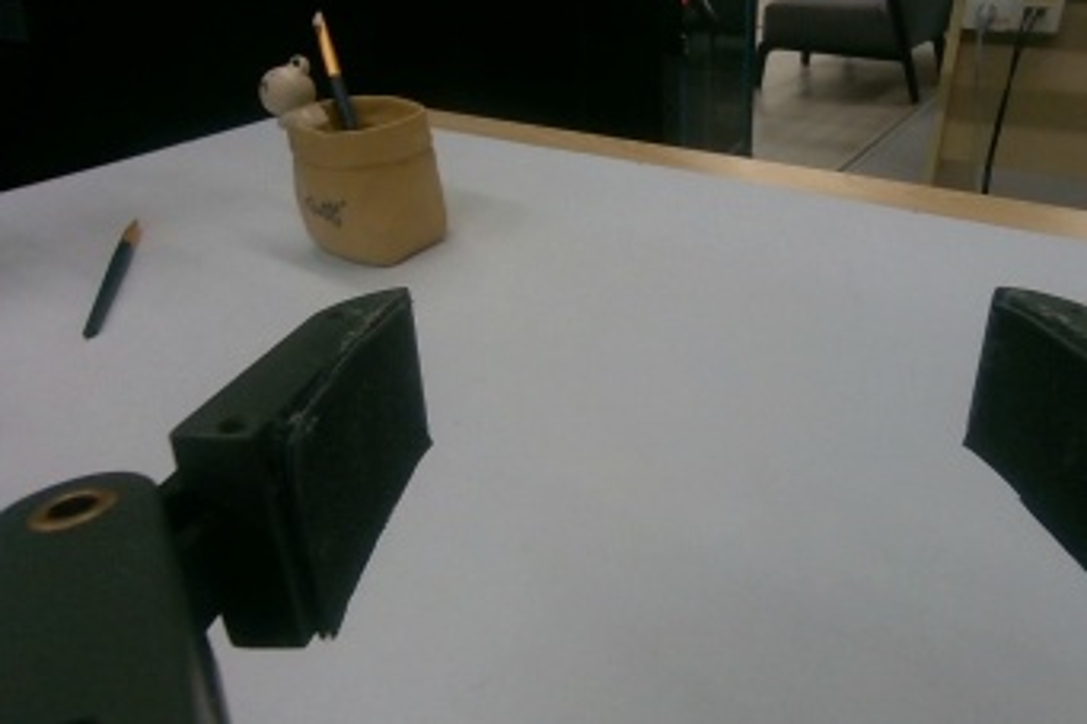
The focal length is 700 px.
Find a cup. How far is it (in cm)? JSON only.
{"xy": [364, 170], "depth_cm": 36.1}
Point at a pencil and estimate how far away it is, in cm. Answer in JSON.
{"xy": [122, 256], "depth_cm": 40.5}
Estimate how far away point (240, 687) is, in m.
0.184
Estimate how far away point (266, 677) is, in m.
0.186
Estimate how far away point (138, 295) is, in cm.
37.4
